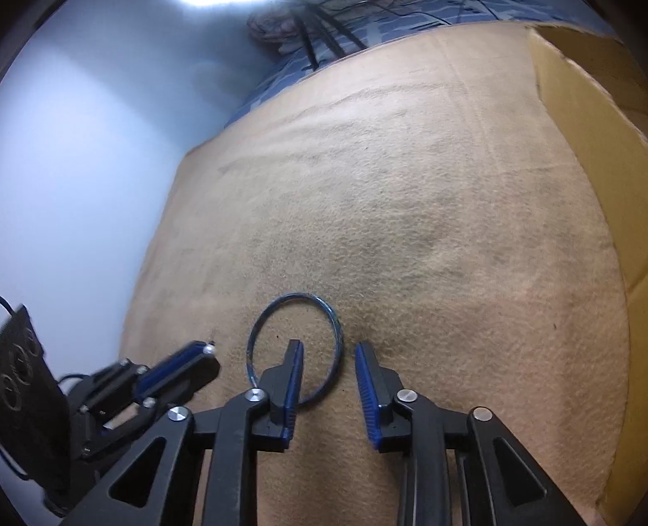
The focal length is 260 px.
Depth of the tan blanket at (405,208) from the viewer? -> ~13.9 cm.
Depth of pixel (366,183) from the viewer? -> ~16.5 cm.
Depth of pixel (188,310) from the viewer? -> ~22.9 cm.
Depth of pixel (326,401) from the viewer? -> ~11.4 cm.
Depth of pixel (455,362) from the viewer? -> ~9.0 cm.
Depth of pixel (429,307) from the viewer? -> ~10.7 cm.
